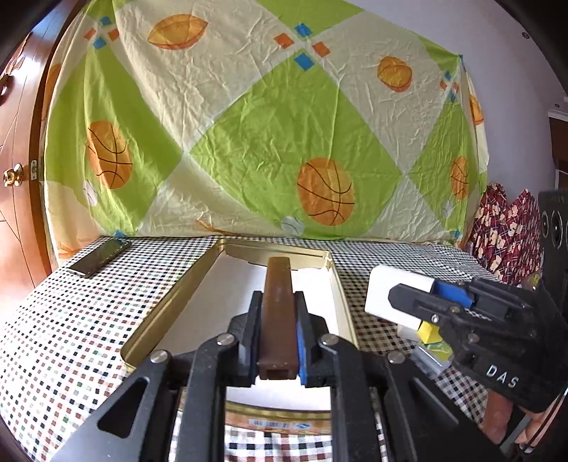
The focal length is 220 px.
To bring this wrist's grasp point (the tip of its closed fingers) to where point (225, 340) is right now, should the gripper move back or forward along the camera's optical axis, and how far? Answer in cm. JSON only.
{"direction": "back", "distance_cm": 5.3}

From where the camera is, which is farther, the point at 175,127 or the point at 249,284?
the point at 175,127

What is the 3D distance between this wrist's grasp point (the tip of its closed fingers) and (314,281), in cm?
23.2

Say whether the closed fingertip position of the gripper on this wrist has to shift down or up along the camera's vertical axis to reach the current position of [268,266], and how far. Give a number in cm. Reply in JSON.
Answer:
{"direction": "up", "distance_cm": 1.9}

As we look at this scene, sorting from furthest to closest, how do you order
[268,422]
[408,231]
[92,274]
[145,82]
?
[408,231] > [145,82] > [92,274] > [268,422]

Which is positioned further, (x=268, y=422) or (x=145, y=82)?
(x=145, y=82)

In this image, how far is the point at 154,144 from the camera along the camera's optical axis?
0.377 m

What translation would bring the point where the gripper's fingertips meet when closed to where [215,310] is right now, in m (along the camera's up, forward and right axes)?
(-0.051, 0.128, -0.079)

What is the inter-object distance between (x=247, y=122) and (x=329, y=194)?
0.245 m

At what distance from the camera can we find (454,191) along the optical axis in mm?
559

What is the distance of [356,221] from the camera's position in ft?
1.735

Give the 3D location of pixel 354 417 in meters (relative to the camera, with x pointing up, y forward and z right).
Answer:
(-0.046, 0.041, 0.020)

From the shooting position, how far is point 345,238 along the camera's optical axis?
1.841ft

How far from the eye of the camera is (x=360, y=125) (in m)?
0.437

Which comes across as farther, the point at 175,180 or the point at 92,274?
the point at 175,180

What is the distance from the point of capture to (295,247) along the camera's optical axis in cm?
37.6

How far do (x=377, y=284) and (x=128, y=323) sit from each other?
27.7cm

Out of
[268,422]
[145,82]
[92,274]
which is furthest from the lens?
[145,82]

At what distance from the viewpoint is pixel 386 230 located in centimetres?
56.3

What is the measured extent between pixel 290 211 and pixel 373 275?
362mm

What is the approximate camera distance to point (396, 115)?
1.445ft

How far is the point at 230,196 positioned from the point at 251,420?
1.399ft

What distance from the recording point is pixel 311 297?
314 millimetres

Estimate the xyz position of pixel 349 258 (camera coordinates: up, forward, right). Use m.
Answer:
(-0.034, 0.470, 0.161)

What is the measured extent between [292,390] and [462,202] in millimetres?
830

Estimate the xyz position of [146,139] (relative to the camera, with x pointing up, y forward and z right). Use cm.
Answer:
(22.2, 36.6, -28.2)

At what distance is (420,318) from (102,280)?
1.376ft
